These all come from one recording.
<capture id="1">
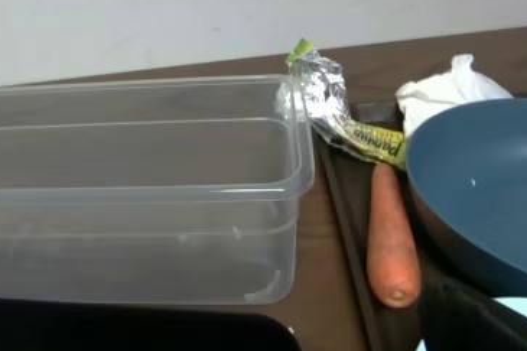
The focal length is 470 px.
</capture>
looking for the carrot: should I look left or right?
Right.
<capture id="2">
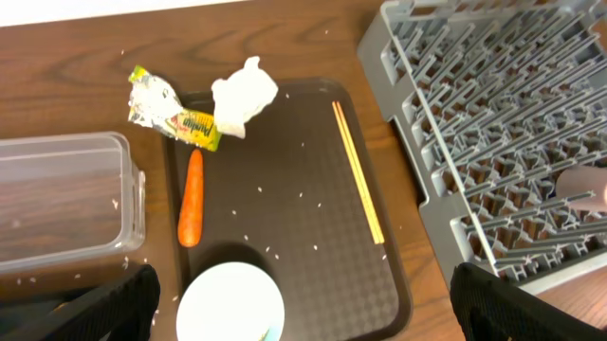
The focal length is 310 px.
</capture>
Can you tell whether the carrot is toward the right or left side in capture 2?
Left.
